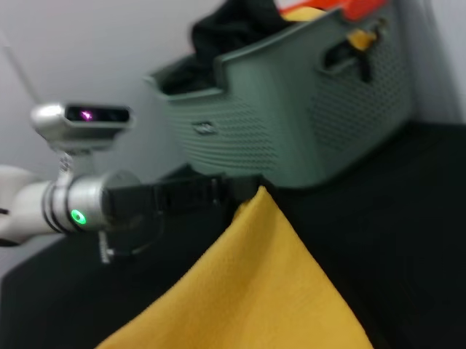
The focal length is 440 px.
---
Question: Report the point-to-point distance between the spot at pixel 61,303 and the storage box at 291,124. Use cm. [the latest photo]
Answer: 34.4 cm

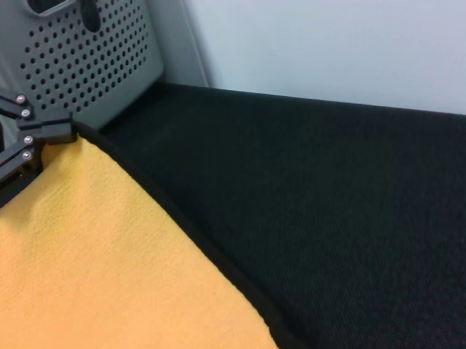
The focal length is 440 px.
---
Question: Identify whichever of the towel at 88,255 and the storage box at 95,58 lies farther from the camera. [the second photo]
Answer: the storage box

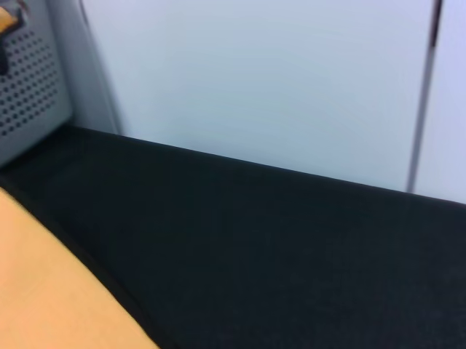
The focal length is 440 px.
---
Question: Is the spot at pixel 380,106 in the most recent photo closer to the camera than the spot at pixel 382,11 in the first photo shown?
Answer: yes

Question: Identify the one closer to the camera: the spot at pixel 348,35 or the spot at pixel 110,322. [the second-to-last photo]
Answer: the spot at pixel 110,322

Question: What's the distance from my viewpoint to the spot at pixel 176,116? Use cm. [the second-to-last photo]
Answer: 47.2 cm

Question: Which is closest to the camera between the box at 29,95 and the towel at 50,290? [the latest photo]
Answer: the towel

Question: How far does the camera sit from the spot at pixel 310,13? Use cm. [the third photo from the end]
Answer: 60.2 cm

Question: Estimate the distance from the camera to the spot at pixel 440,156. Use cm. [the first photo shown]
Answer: 48.6 cm

